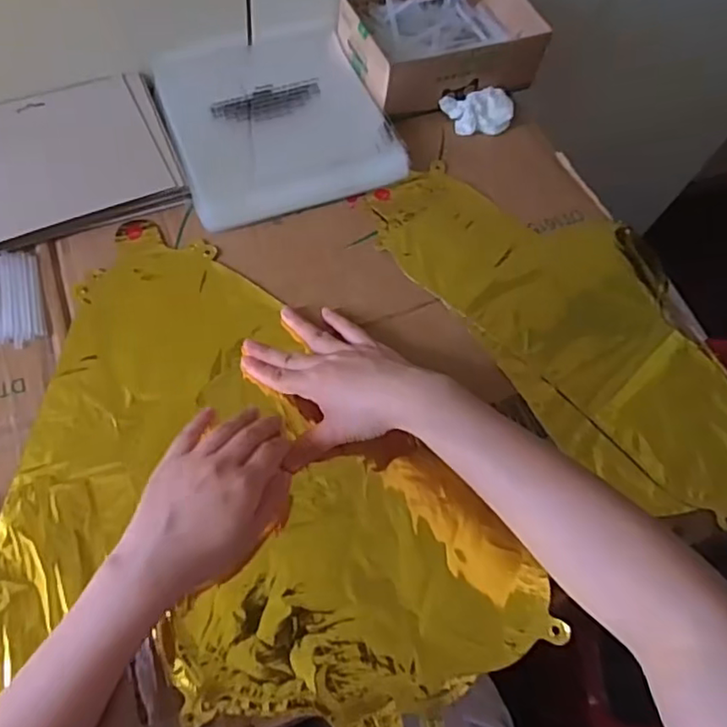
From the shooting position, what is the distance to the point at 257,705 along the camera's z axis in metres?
0.415

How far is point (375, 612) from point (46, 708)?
21.4 cm

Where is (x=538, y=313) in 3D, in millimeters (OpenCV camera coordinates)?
(145, -46, 549)

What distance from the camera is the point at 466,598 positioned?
464 millimetres

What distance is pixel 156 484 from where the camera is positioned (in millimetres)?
403

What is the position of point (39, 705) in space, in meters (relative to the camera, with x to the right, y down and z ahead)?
(-0.171, 0.177, 0.324)

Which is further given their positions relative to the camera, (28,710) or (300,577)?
(300,577)

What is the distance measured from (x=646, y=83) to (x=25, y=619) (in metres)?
1.392

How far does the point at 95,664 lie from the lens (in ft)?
1.118

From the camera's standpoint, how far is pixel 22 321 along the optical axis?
489mm

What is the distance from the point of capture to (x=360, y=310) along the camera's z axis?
21.17 inches

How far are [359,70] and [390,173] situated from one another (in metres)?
0.132

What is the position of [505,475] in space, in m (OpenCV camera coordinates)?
(0.086, 0.067, 0.409)

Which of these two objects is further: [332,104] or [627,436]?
[332,104]

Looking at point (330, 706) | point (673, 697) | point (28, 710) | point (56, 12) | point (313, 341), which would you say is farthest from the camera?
point (56, 12)

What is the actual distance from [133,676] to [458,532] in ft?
0.800

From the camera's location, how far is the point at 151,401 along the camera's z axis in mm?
482

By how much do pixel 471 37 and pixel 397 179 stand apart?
216 mm

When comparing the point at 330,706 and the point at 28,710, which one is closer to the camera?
the point at 28,710

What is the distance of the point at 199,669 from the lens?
41.9 cm

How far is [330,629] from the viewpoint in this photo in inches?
17.34

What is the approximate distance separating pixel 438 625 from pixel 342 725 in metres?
0.090

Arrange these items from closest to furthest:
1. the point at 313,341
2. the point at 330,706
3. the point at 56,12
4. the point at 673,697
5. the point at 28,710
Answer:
the point at 28,710
the point at 673,697
the point at 330,706
the point at 313,341
the point at 56,12
